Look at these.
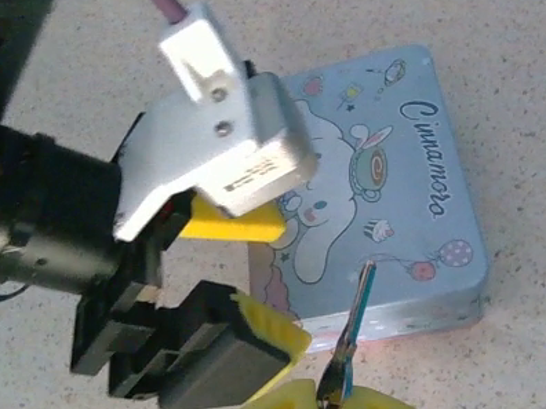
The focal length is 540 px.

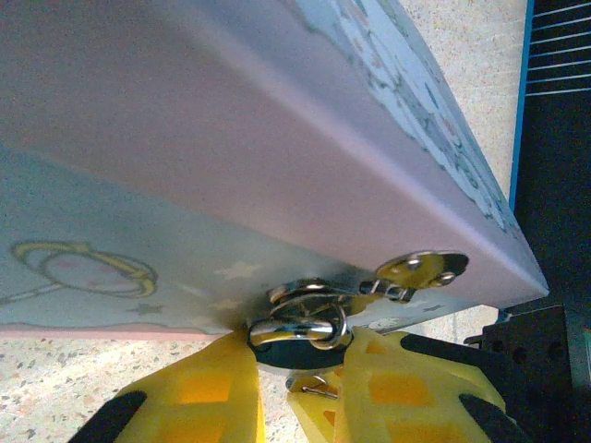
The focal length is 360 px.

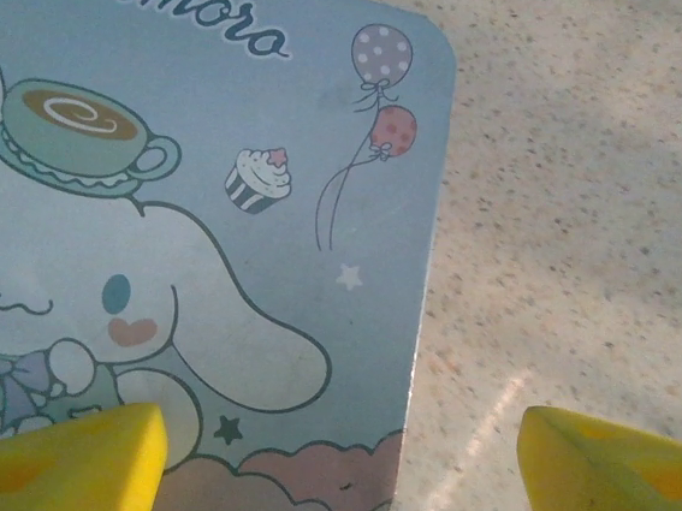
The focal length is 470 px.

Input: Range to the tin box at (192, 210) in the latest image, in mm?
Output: about 101 millimetres
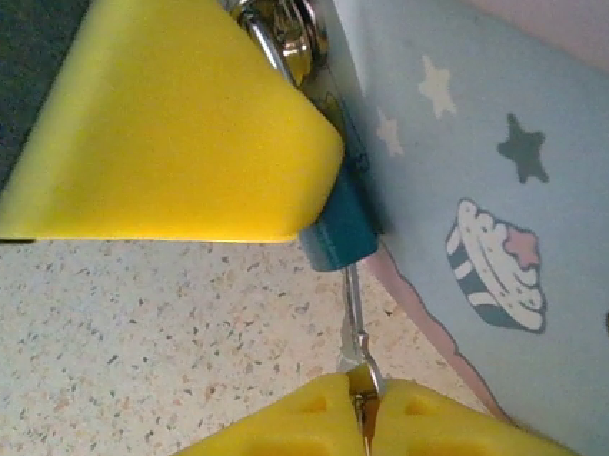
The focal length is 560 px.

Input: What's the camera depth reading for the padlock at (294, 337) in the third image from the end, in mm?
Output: about 79 millimetres
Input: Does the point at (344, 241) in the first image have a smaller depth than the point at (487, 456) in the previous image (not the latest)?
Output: nope
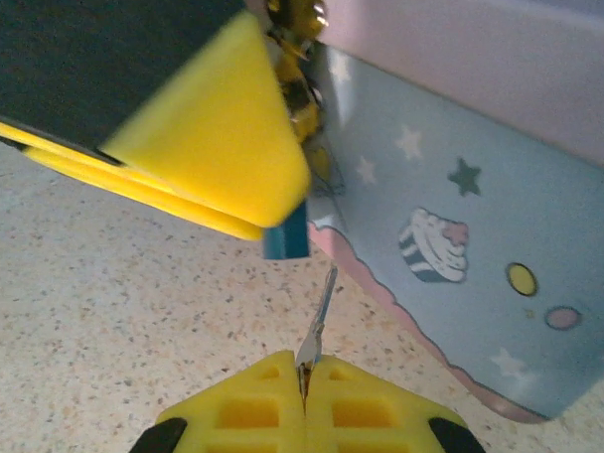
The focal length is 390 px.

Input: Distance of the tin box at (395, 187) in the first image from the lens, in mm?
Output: about 302 millimetres
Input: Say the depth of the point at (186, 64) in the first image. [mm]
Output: about 195 millimetres
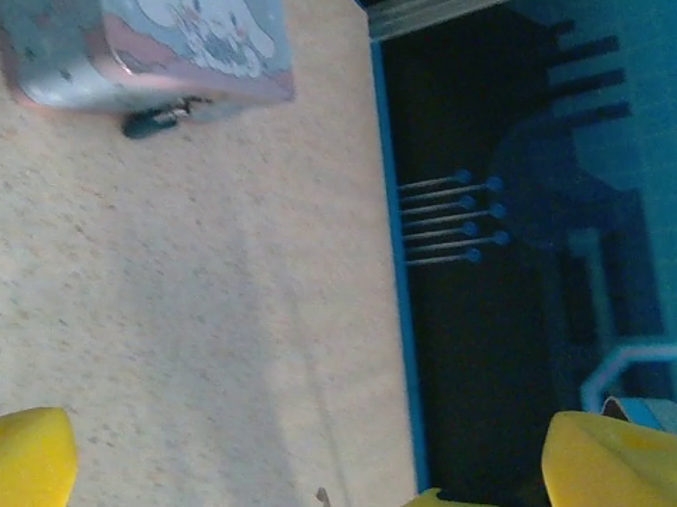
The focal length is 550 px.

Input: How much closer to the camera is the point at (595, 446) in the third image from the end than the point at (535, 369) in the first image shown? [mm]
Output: 235 millimetres
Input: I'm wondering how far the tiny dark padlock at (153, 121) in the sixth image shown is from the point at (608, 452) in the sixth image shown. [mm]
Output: about 305 millimetres
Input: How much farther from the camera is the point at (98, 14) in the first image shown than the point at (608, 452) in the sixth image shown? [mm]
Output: 537 millimetres
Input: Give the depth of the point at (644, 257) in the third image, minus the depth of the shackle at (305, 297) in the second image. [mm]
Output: 130 millimetres
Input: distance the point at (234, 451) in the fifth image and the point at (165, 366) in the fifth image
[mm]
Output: about 130 millimetres
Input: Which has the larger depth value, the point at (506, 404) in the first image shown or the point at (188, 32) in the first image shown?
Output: the point at (506, 404) in the first image shown
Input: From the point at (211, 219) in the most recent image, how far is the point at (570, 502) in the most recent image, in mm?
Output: about 342 millimetres
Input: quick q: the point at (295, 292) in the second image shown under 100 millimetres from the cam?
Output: yep
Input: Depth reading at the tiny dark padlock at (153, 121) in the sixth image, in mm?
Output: about 322 millimetres
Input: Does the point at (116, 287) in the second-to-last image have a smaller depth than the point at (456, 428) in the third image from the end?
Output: nope
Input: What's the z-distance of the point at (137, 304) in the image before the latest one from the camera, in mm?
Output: about 199 millimetres
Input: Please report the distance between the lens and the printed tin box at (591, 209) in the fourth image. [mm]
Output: about 49 millimetres
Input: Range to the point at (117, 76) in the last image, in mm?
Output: about 242 millimetres
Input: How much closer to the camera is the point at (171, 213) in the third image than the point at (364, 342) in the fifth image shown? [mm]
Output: 54 millimetres
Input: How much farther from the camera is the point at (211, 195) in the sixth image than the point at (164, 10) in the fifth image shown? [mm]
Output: 339 millimetres
